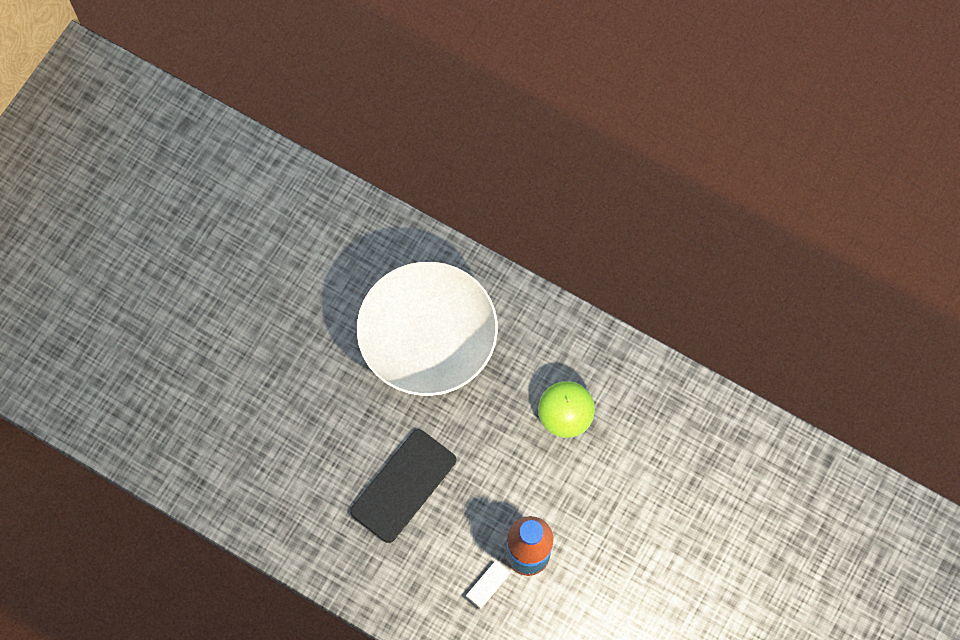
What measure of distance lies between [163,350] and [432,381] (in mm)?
388

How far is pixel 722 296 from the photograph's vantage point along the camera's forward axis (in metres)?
3.179

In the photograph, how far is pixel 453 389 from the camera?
232.1 cm

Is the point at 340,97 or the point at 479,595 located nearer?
the point at 479,595

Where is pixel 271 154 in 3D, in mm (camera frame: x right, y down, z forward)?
(-309, -245, 2503)

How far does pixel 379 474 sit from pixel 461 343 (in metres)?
0.222

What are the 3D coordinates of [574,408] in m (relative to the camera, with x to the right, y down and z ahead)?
(0.129, 0.121, 2.305)

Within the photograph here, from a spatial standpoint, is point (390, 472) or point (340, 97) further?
point (340, 97)

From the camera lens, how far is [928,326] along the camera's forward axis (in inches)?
124.43

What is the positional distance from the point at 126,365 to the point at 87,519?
738mm

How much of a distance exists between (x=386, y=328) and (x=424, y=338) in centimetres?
5.6

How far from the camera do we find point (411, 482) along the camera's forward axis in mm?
2337

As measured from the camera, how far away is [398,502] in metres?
2.328

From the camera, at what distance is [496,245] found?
3212mm

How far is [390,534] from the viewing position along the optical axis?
231.3cm

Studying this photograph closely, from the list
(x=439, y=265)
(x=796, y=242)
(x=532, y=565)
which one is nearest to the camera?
(x=532, y=565)

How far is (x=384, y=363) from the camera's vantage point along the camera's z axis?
2.378m
